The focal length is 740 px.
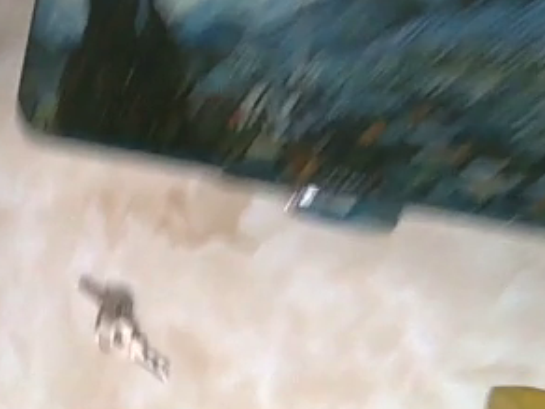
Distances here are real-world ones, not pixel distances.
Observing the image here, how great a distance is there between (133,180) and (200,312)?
6.1 cm

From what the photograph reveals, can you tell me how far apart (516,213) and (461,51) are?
0.111 ft

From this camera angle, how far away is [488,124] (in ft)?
0.47

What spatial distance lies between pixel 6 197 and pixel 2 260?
0.03m

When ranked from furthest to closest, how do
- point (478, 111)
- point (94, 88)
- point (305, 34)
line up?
point (94, 88) > point (305, 34) > point (478, 111)

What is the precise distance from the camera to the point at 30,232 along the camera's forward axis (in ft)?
1.06

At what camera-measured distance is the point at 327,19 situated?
0.16 metres

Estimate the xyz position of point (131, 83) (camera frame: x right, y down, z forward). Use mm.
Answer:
(-38, -33, 195)

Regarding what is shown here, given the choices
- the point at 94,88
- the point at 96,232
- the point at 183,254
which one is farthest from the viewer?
the point at 96,232

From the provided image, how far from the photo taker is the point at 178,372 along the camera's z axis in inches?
10.79

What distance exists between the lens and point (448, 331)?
22.2 cm

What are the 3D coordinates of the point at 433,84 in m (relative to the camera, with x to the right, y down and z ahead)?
(0.033, -0.024, 0.149)

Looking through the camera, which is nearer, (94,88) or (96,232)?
(94,88)

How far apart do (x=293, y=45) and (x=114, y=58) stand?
0.189 ft

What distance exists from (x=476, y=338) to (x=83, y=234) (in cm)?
16.6

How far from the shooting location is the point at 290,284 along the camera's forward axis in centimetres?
25.1

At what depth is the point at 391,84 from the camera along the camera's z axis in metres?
0.15

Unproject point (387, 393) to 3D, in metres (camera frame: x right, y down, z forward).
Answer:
(0.035, 0.057, 0.231)

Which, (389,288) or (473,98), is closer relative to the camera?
(473,98)

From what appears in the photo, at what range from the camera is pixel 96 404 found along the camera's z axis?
0.29 metres

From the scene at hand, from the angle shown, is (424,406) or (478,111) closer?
(478,111)

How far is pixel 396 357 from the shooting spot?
230mm
